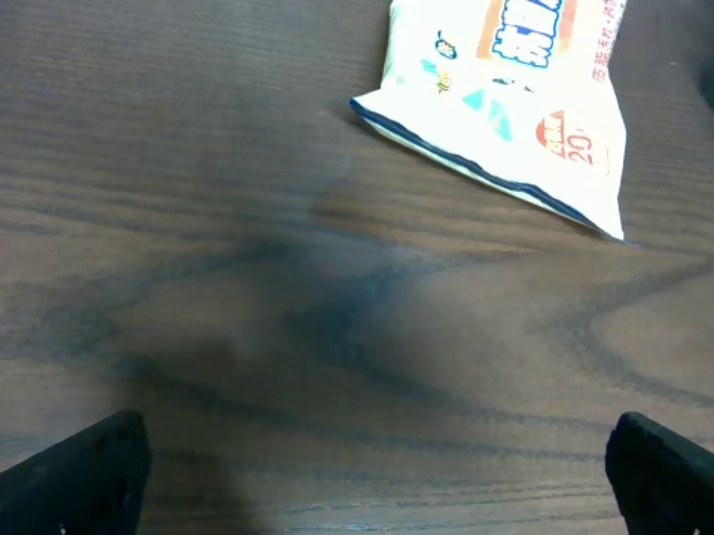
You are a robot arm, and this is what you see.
Depth-wise, the surface at (x=452, y=446) or the surface at (x=217, y=92): which comes first?
the surface at (x=452, y=446)
Can you see whether the surface at (x=619, y=262) or the surface at (x=244, y=247) is farther from the camera?
the surface at (x=619, y=262)
How far away does the surface at (x=545, y=128) sit from the point where this was shot?
20.9 centimetres
distance camera the surface at (x=637, y=318)
21.7 centimetres
how far away is the surface at (x=449, y=34) from the camera in this shot
21.1 centimetres
